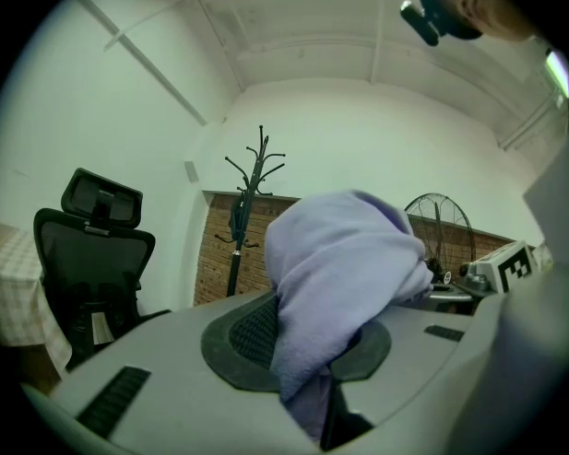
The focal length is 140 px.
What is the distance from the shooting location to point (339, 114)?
3.421 feet

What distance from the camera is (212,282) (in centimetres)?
124.6

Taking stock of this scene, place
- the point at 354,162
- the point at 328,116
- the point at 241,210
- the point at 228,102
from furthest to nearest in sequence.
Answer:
the point at 228,102, the point at 328,116, the point at 354,162, the point at 241,210

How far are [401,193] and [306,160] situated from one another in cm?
77.4

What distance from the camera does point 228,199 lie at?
4.422ft

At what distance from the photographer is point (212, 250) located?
1.30 meters

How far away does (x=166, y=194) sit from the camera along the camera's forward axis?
104.1 cm

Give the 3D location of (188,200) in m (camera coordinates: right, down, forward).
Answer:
(-0.959, -0.265, 1.228)

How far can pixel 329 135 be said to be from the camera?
40.51 inches

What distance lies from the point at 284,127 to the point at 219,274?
154.7 centimetres

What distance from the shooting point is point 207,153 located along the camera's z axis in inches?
49.78

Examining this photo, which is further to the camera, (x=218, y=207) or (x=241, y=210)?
(x=218, y=207)

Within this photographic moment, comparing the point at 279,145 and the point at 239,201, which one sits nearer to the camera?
the point at 239,201

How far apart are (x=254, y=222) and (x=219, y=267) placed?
0.56m

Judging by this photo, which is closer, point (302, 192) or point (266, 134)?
point (302, 192)

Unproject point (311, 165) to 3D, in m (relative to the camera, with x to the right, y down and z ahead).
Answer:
(0.208, -0.490, 1.021)

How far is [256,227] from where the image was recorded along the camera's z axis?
1.21 metres

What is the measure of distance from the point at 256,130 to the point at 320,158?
76.0cm

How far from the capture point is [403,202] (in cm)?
80.1

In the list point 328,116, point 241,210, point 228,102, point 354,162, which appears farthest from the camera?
point 228,102

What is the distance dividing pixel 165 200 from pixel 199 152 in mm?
578

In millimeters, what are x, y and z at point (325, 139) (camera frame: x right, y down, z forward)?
(341, -751, 1031)

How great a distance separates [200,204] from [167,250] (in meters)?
0.55
